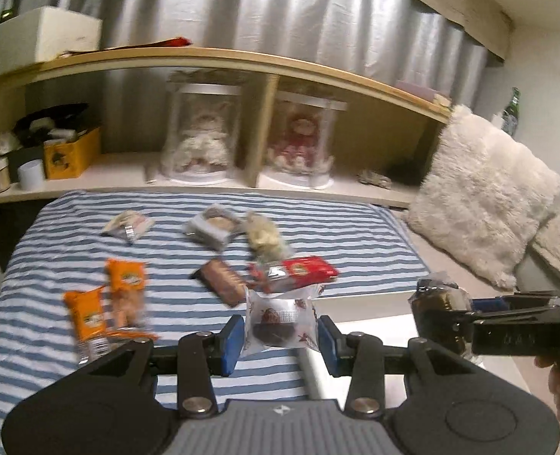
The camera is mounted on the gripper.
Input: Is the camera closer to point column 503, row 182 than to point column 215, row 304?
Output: Nope
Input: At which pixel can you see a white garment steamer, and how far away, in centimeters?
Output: I'd need a view that shows the white garment steamer, and this one doesn't.
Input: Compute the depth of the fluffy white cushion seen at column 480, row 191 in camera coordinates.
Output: 53 centimetres
